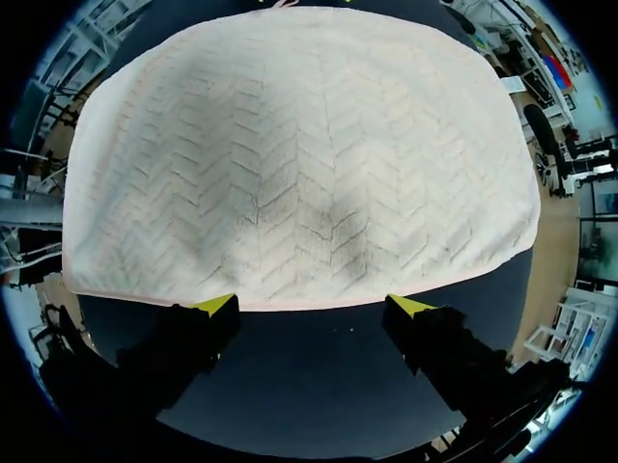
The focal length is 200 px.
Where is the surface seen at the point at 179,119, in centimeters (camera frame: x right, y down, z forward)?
(-12.2, -9.9, 13.4)

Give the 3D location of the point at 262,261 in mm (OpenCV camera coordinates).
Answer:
(-36, 24, 139)

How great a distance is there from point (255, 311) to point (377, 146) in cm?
15.6

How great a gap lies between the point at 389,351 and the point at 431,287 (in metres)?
0.067

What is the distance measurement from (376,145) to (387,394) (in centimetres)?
23.9

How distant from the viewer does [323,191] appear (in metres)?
0.140

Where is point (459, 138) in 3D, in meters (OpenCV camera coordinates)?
(0.141, -0.087, 0.145)

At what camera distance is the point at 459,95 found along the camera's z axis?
0.476 ft

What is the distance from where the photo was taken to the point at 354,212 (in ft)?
0.465

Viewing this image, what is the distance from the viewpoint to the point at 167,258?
136mm

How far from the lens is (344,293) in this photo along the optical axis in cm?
14.2

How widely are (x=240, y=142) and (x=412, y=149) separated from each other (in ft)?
0.447

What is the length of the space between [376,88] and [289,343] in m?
0.228

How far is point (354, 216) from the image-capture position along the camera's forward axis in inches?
5.58

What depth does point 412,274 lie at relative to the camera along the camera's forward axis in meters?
0.144

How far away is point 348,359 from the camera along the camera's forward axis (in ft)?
0.480

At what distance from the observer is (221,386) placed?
142 mm

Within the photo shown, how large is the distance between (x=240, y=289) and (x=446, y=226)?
0.172 metres
